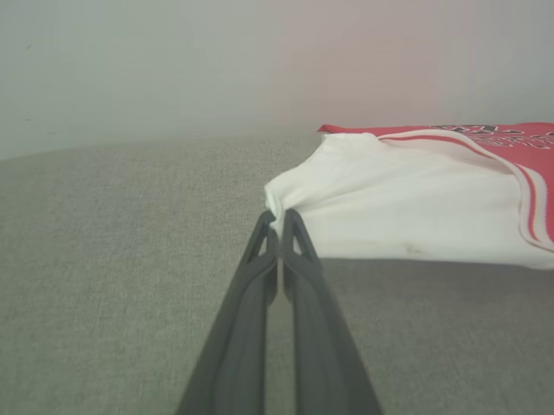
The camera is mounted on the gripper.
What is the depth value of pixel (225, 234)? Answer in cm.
Around 21.5 cm
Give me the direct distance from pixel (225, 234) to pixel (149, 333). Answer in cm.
Around 8.0 cm
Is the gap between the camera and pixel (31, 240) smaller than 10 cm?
No
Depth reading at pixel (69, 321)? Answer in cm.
Around 17.4 cm
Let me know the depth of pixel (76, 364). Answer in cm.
Around 15.8 cm
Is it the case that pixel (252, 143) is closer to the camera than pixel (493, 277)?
No
